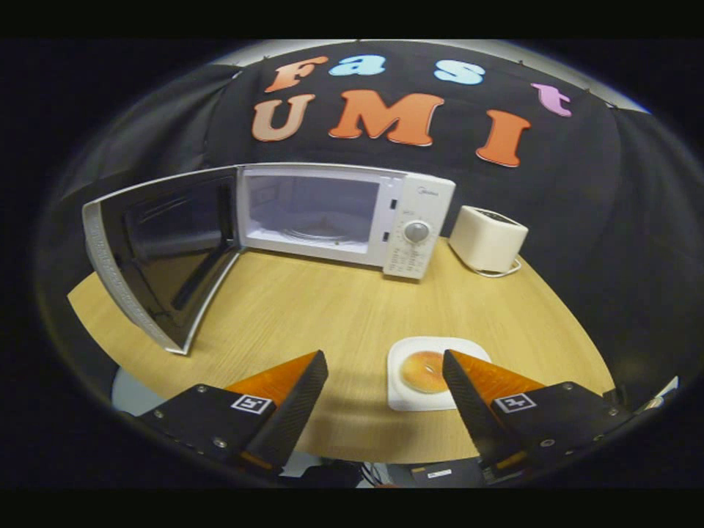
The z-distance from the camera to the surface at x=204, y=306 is 12.7 inches.
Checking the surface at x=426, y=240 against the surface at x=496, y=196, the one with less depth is the surface at x=426, y=240.
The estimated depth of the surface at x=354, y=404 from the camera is 8.3 inches.
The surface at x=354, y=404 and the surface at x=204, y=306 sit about 10.8 inches from each other.
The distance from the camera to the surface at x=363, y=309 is 14.3 inches.
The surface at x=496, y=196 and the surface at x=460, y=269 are 17.8 inches apart.
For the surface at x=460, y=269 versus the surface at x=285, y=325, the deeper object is the surface at x=460, y=269.
